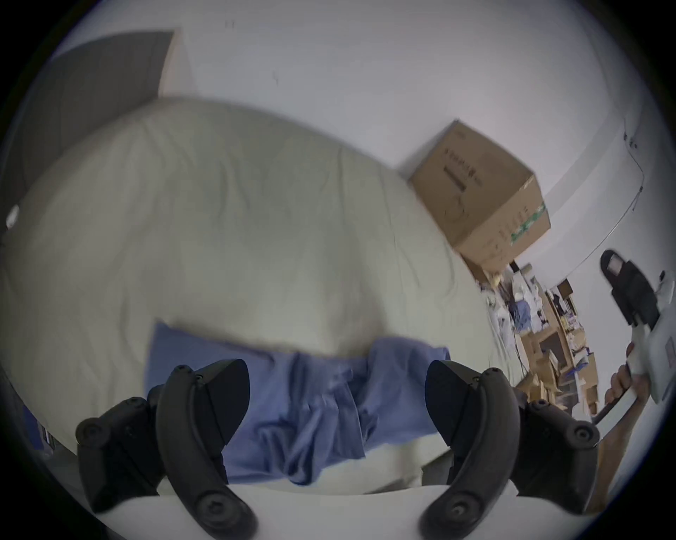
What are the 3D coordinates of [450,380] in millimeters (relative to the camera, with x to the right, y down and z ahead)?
(50, 49, 72)

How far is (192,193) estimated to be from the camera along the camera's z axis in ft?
0.908

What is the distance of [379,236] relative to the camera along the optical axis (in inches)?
19.26

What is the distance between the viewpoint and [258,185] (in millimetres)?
371

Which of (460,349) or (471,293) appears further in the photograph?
(471,293)

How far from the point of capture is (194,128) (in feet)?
1.263

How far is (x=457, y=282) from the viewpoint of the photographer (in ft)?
1.953

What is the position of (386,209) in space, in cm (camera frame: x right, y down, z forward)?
(15.4, -20.0, 61.4)

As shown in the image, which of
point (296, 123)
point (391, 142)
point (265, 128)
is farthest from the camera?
point (391, 142)

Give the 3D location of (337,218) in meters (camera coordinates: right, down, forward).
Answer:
(-0.002, -0.117, 0.438)

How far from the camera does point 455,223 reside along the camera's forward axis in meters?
0.794

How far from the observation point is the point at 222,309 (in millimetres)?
216

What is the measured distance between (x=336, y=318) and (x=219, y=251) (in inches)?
7.82

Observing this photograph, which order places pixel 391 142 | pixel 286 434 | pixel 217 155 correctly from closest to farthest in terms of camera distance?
pixel 286 434 < pixel 217 155 < pixel 391 142

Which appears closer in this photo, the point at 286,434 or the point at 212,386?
the point at 212,386

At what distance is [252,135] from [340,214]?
0.402 m

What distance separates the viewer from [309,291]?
296 mm

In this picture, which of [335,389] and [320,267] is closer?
[335,389]

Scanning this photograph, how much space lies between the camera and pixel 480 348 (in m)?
0.456

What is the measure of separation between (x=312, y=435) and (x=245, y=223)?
1.040ft

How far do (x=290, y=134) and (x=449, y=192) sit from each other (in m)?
0.770

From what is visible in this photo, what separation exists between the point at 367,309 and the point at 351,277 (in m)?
0.065

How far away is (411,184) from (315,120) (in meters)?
0.649
